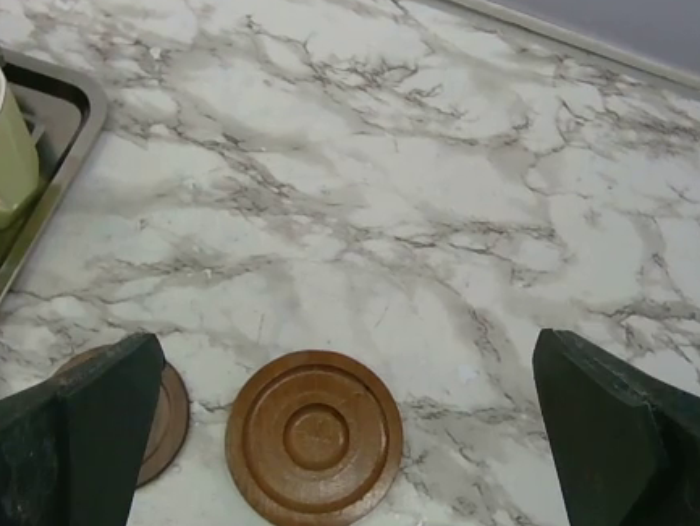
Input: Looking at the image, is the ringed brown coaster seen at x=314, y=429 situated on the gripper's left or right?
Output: left
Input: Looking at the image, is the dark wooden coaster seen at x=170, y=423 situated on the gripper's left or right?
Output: left
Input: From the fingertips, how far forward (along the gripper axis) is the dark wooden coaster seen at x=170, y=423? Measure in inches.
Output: 3.6 inches
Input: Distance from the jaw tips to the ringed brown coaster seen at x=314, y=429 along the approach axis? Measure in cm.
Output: 9.3 centimeters
